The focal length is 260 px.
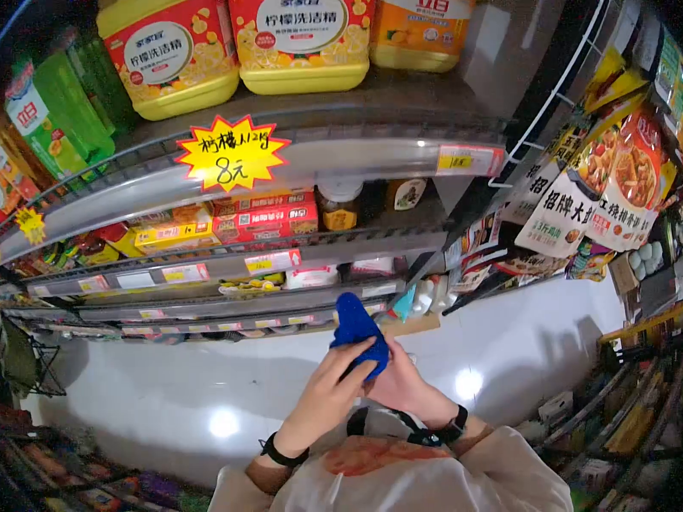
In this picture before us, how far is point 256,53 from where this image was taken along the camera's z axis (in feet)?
0.64

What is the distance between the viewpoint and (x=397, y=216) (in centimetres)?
46.9

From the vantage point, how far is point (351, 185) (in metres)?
0.35

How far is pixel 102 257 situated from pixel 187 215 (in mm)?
245

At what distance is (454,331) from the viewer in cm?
149.9

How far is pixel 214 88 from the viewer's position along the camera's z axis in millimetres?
225

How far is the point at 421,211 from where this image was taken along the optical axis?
463mm

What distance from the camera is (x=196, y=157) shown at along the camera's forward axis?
0.21 metres

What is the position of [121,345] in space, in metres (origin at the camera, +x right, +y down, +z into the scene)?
(-1.884, 0.784, 1.566)

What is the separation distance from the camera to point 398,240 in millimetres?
493

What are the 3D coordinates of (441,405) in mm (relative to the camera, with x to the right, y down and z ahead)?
(147, 217, 318)

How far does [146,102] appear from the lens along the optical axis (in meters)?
0.20

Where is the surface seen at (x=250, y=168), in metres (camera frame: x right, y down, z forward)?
(-0.086, -0.084, 0.230)
